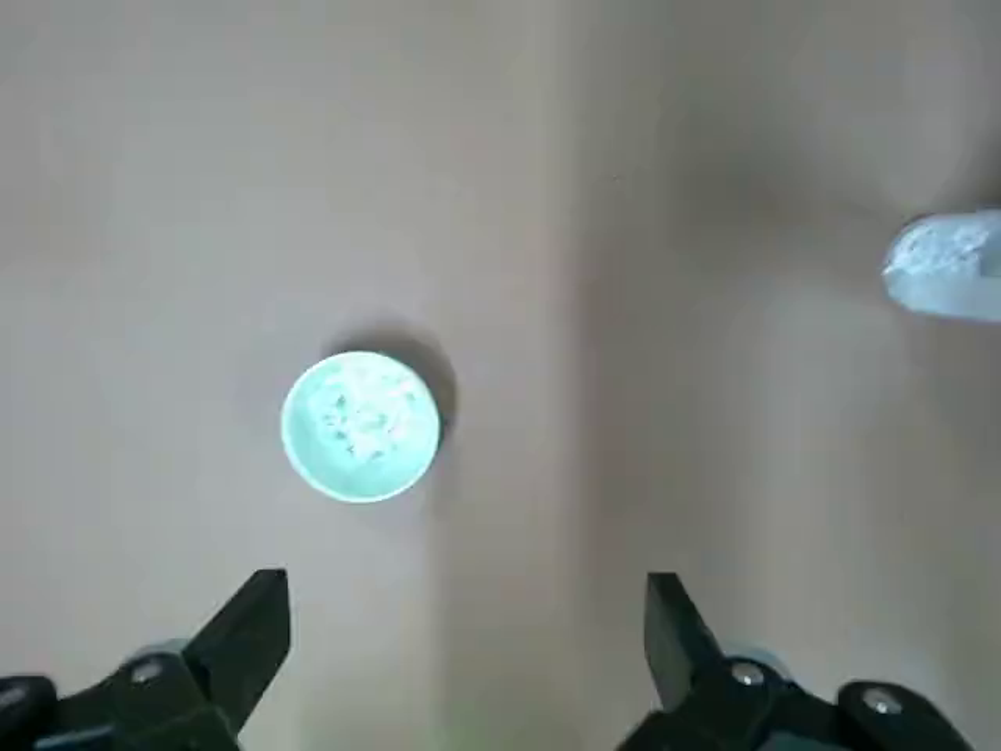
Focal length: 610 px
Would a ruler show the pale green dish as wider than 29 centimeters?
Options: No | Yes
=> No
